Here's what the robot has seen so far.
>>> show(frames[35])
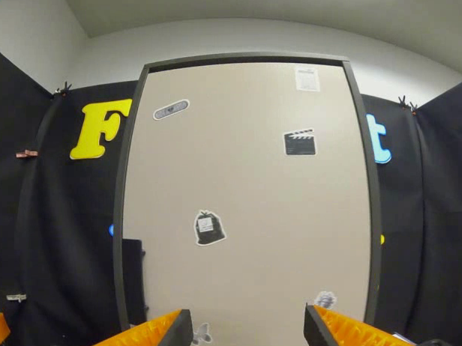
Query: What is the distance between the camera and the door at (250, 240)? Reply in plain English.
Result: The picture puts the door at (250, 240) at a depth of 0.272 m.
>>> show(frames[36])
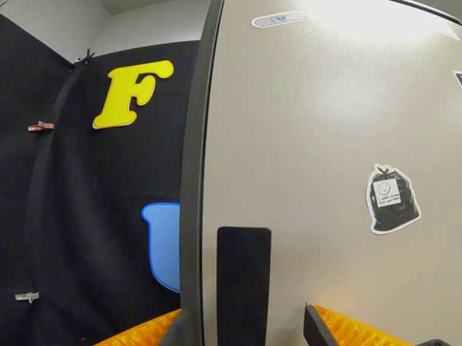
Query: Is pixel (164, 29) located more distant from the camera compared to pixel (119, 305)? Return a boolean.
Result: True
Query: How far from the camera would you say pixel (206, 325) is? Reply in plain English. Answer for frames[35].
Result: The distance from the camera to pixel (206, 325) is 0.243 m.
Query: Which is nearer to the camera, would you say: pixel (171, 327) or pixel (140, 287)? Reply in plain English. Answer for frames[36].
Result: Of the two, pixel (171, 327) and pixel (140, 287), the one nearest the camera is pixel (171, 327).
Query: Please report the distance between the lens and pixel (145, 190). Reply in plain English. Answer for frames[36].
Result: In camera coordinates, pixel (145, 190) has a depth of 0.620 m.
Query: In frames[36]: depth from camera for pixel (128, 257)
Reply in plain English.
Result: The distance from the camera to pixel (128, 257) is 0.602 m.
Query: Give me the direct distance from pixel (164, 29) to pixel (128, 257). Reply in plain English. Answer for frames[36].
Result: The segment joining pixel (164, 29) and pixel (128, 257) has a length of 1.002 m.
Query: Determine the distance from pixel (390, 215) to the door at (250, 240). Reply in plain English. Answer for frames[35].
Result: The Euclidean distance from pixel (390, 215) to the door at (250, 240) measures 0.800 m.
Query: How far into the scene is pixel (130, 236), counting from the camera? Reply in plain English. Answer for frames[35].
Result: The distance between the lens and pixel (130, 236) is 0.292 m.
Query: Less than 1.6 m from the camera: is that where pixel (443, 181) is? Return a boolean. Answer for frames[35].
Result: True
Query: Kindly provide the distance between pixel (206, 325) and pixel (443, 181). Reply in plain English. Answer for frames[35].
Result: Pixel (206, 325) and pixel (443, 181) are 1.060 m apart.
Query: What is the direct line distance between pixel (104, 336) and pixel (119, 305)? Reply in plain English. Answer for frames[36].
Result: The actual distance between pixel (104, 336) and pixel (119, 305) is close to 0.175 m.
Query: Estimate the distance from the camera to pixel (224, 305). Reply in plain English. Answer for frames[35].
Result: From the lens, pixel (224, 305) is about 0.250 m away.
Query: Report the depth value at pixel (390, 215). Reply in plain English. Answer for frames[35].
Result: From the lens, pixel (390, 215) is about 0.784 m away.
